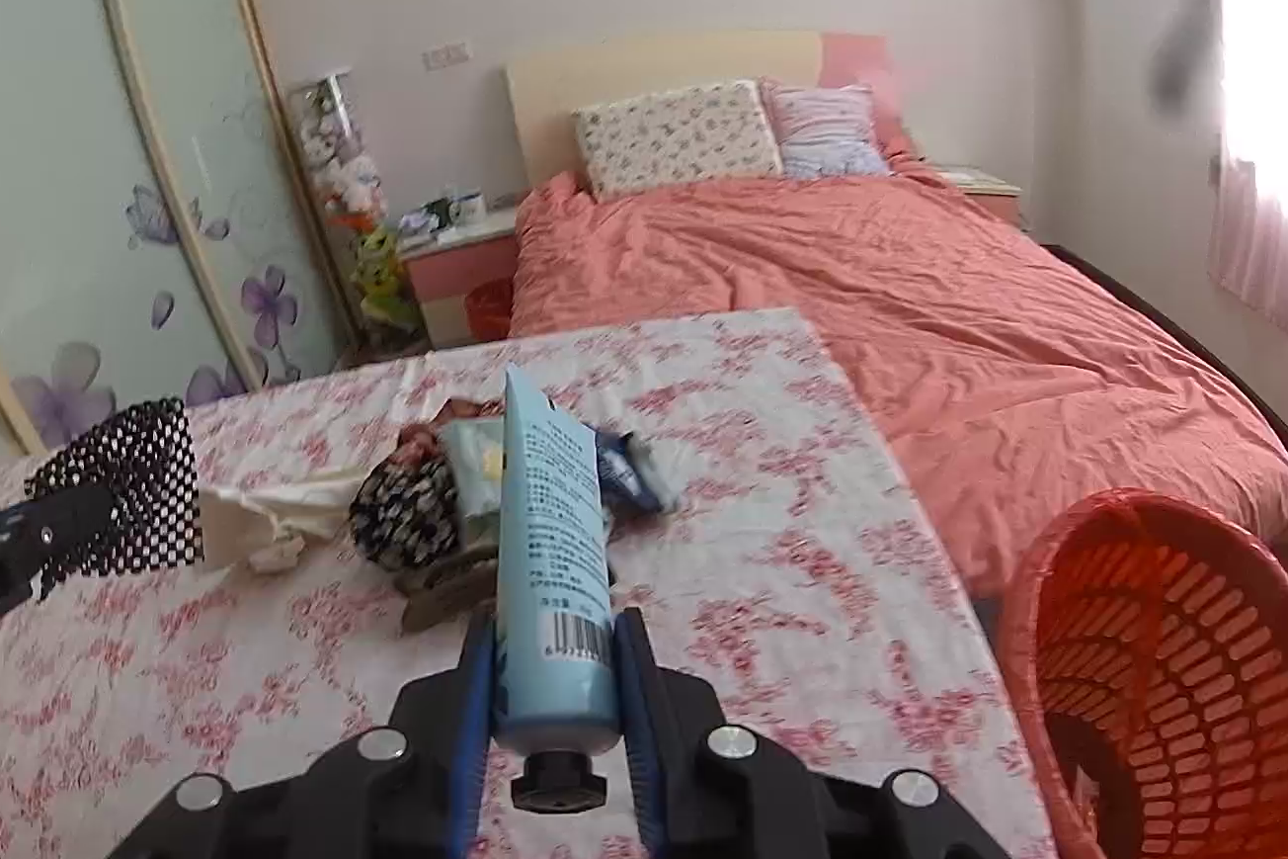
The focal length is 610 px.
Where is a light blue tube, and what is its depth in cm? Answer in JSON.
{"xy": [553, 532], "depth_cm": 11.8}
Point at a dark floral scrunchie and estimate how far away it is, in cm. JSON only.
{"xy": [405, 512], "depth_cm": 29.2}
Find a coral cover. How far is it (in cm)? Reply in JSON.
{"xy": [909, 314], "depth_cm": 97.8}
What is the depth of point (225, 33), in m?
1.457
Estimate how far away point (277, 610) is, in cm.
31.6
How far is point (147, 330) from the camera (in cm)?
124.9
